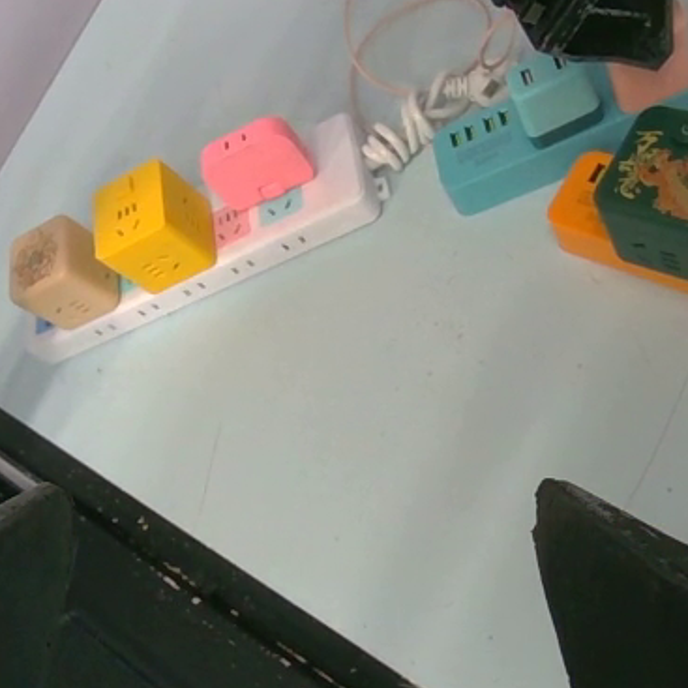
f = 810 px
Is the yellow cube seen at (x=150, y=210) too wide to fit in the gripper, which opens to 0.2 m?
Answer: no
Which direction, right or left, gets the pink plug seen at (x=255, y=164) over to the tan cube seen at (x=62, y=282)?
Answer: left
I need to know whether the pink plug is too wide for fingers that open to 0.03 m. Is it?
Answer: yes
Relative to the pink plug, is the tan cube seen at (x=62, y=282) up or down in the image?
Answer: down
